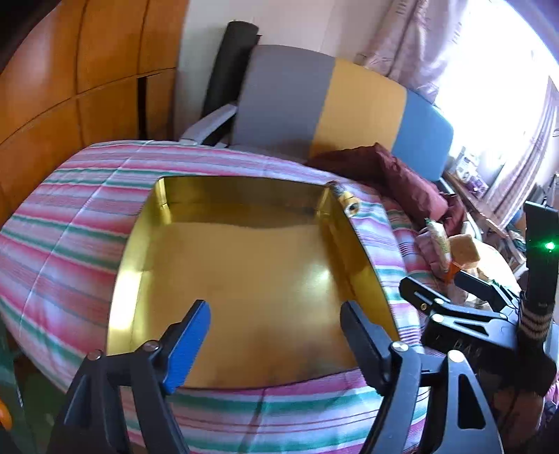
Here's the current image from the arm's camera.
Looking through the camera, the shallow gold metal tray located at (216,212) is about 296 millimetres away.
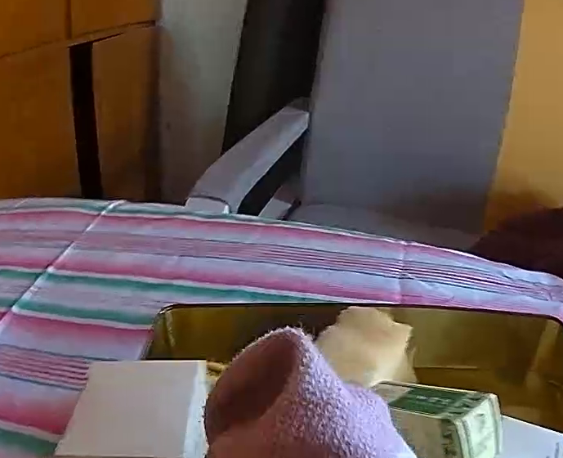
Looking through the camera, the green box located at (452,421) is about 173 millimetres away.
